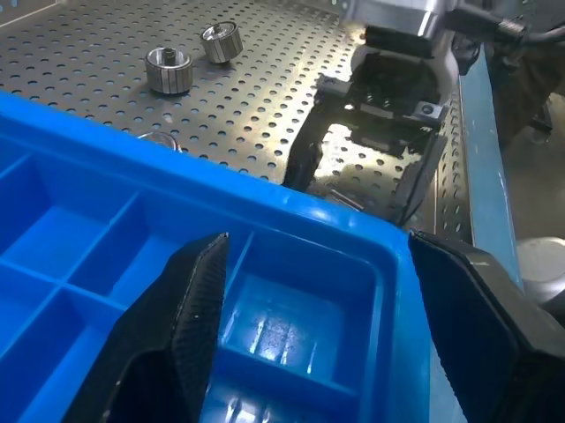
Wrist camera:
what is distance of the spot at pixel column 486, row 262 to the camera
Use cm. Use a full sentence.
Looking through the camera, the spot at pixel column 486, row 262 is about 7.6 centimetres away.
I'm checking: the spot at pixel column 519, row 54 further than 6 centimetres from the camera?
Yes.
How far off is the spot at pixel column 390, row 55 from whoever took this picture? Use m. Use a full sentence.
The distance between the lens and the spot at pixel column 390, row 55 is 0.186 metres.
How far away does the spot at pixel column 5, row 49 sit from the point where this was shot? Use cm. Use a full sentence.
The spot at pixel column 5, row 49 has a depth from the camera of 28.3 centimetres.
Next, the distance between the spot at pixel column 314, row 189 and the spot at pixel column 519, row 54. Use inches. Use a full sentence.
distance from the spot at pixel column 314, row 189 to the spot at pixel column 519, row 54 is roughly 5.2 inches
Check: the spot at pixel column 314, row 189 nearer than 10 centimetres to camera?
No.
